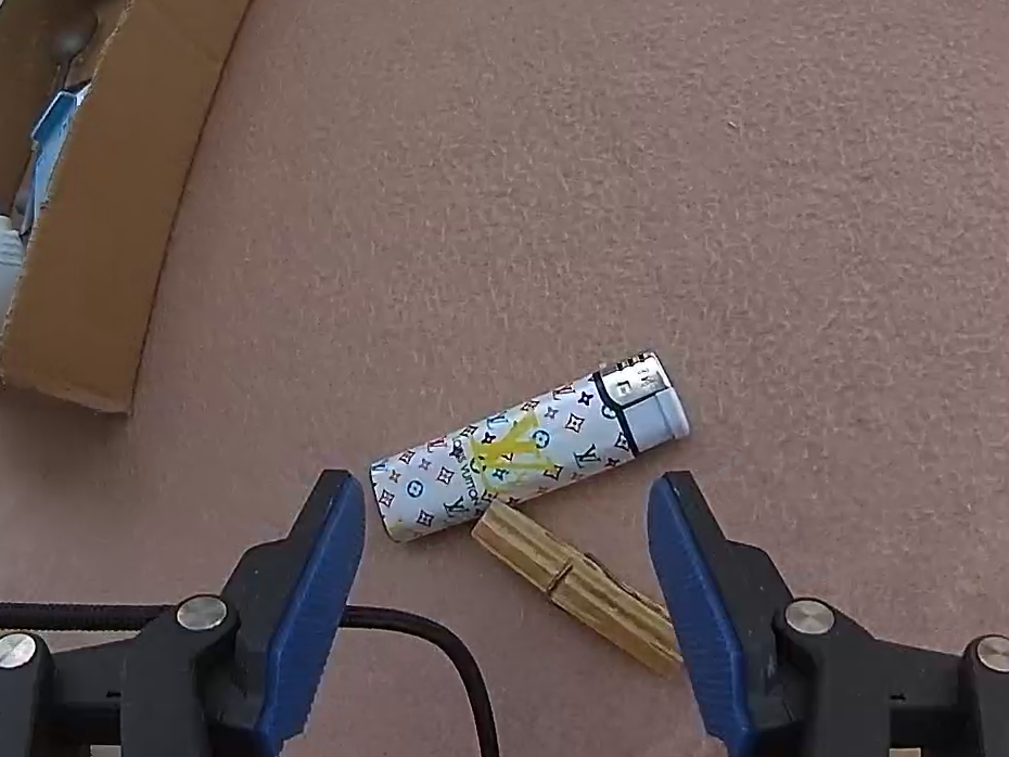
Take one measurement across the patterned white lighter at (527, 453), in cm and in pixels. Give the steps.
Real size ≈ 2.3 cm
Edges: (509, 407), (544, 494)
Size in the image = √((544 − 509)² + (494 − 407)²) = 94 px
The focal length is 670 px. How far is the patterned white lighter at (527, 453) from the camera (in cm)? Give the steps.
Distance = focal length × real size / size in the image = 670 × 2.3 / 94 = 16.4 cm
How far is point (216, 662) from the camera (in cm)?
6.8
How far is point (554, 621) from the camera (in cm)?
15.4
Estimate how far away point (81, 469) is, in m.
0.226
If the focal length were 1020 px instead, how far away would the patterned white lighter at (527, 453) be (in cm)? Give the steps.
Distance = focal length × real size / size in the image = 1020 × 2.3 / 94 = 25.0 cm
